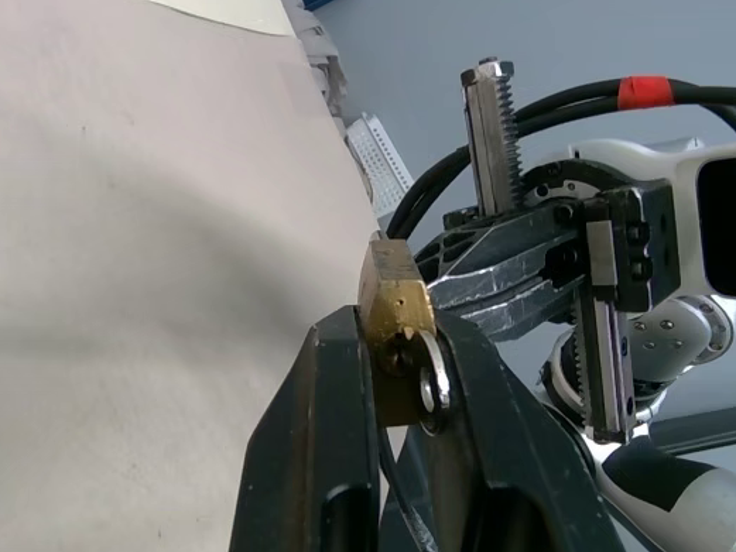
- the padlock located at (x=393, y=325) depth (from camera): 8.4 cm
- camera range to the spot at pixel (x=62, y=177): 22.9 cm
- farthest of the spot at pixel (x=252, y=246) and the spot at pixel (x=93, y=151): The spot at pixel (x=252, y=246)
